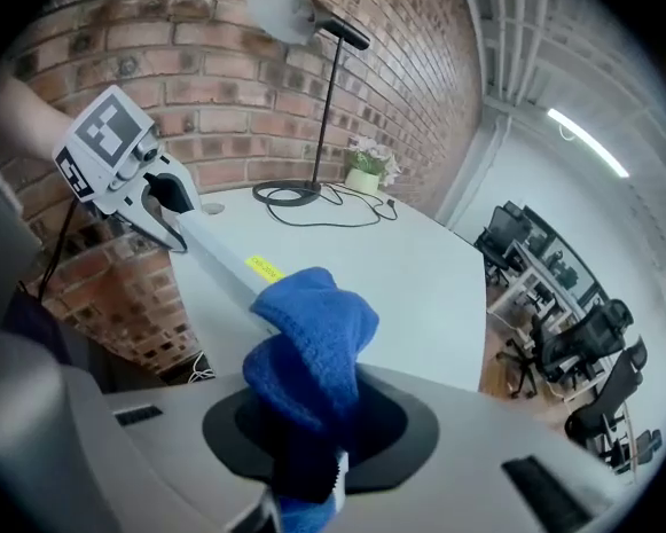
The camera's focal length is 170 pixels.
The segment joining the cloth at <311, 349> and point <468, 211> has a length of 389.7cm.
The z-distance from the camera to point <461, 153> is 209.6cm.
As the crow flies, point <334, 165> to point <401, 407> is 68.7cm.
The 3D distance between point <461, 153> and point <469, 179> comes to 73.9cm.
